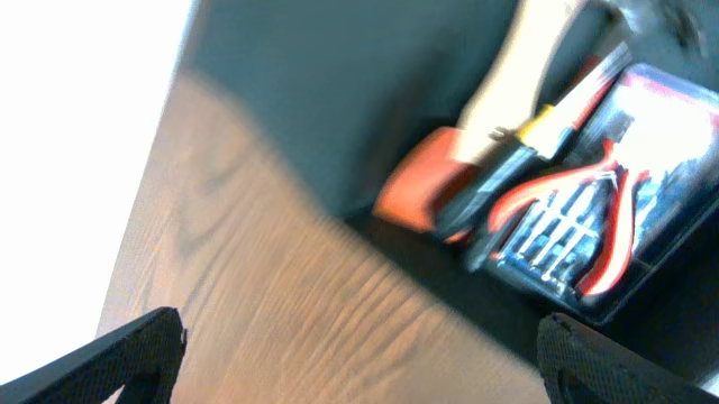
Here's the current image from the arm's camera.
The camera's distance to the surface at (515, 380) comes out to 26.4 centimetres.
A straight line from the surface at (190, 173) to the surface at (664, 249) would be 39.6 centimetres long.
Of the surface at (283, 67) and the surface at (190, 173), the more distant from the viewpoint is the surface at (190, 173).
In camera coordinates, the surface at (453, 266) has a depth of 23.6 centimetres.
Looking through the camera, the surface at (162, 230) is about 41.4 centimetres away.
The depth at the surface at (664, 249) is 20.0 centimetres.
The direct distance between the surface at (453, 266) and the surface at (127, 332) works out to 19.4 centimetres.
The depth at the surface at (127, 332) is 7.6 centimetres.
